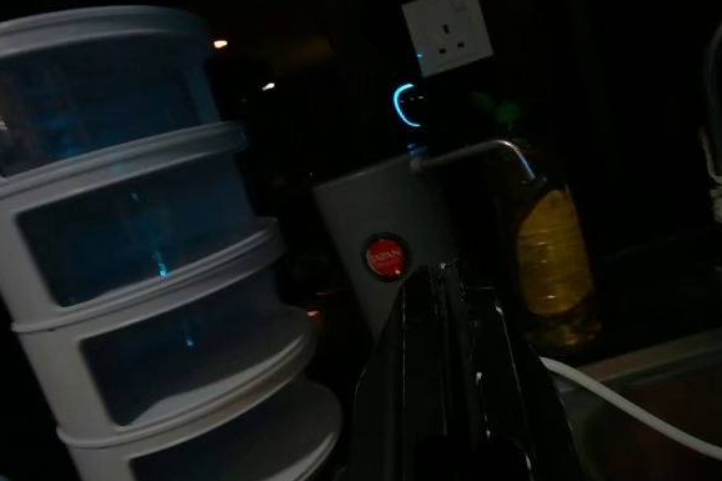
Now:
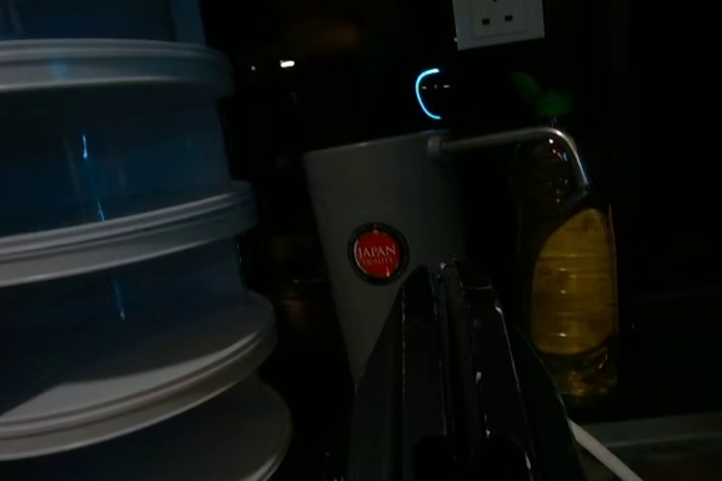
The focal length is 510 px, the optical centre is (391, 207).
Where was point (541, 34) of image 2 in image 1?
[490, 53]
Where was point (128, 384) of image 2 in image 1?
[213, 389]
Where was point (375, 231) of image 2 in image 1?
[381, 240]
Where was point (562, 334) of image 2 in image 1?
[550, 296]
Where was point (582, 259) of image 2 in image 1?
[555, 232]
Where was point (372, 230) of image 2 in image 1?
[379, 239]
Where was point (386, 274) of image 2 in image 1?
[396, 272]
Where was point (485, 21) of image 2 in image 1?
[441, 51]
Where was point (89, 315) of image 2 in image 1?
[163, 347]
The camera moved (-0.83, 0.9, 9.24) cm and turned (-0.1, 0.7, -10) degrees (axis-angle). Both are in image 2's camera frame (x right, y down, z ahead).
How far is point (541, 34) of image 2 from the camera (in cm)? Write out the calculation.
Match in image 1: (490, 53)
Lens distortion: small
Corrected for the turn = (490, 53) rotated by (0.1, -0.7, 10) degrees = (509, 71)
Shift in y = 71 - 34 = 37 px
Pixels from centre = 71 - 207 = -136 px
Depth = (focal length * move down - pixels from centre * move ahead) / shift = (510 * 0.9 - (-136) * 9.24) / 37 = (459 - (-1256.64)) / 37 = 1715.64 / 37 = 46.4 cm
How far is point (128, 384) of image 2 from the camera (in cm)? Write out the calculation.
Match in image 1: (213, 389)
Lens distortion: small
Corrected for the turn = (213, 389) rotated by (0.1, -0.7, 10) degrees = (177, 355)
Shift in x = 177 - 128 = 49 px
Pixels from centre = 177 - 391 = -214 px
Depth = (focal length * move right - pixels from centre * move ahead) / shift = (510 * (-0.83) - (-214) * 9.24) / 49 = (-423.3 - (-1977.36)) / 49 = 1554.06 / 49 = 31.7 cm
